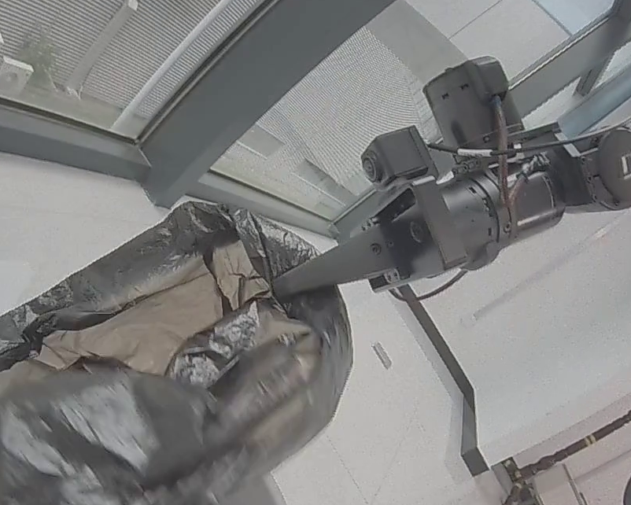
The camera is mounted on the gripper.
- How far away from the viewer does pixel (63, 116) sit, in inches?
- about 27.8 inches
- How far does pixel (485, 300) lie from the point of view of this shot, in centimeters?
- about 280.1 centimeters
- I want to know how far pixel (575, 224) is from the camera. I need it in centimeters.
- about 261.0 centimeters
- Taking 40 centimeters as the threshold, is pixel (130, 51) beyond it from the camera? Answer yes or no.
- yes
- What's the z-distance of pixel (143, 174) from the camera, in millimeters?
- about 876 millimeters
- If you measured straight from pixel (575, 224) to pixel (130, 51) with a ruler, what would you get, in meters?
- about 2.814 meters
